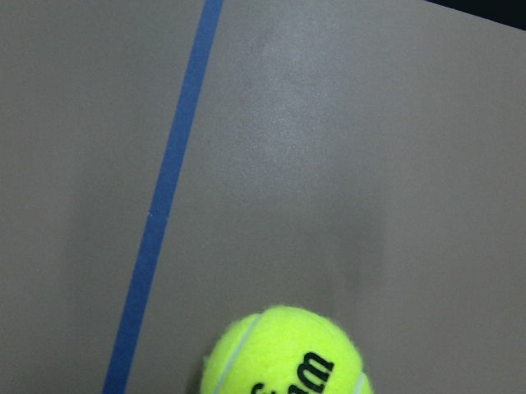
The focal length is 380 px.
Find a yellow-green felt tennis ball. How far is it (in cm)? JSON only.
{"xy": [283, 349], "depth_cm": 13.8}
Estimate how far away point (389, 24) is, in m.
0.235
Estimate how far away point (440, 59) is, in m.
0.237
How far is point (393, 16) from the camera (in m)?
0.236
